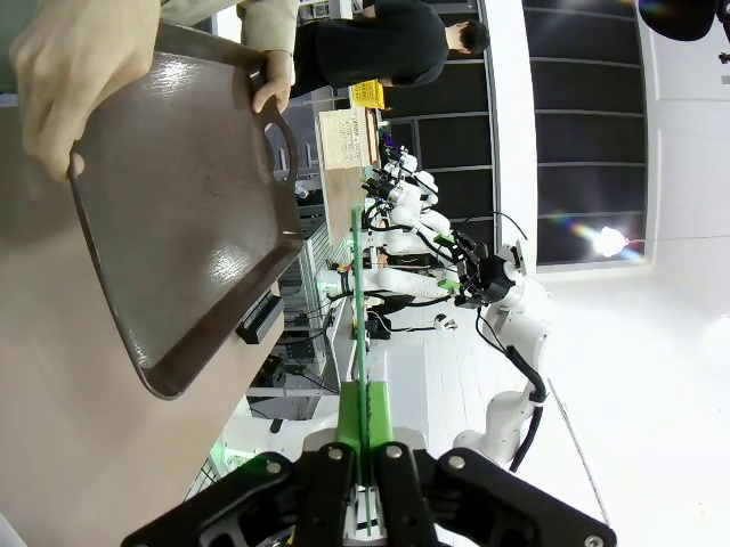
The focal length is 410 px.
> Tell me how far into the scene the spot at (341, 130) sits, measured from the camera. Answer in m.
1.71 metres
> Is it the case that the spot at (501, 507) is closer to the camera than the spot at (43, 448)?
Yes
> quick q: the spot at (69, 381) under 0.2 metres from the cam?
No
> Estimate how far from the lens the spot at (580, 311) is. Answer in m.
4.87 metres
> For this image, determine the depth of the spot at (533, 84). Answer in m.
5.05 metres
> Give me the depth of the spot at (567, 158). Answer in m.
5.34 metres
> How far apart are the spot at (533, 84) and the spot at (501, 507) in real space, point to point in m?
6.15 metres
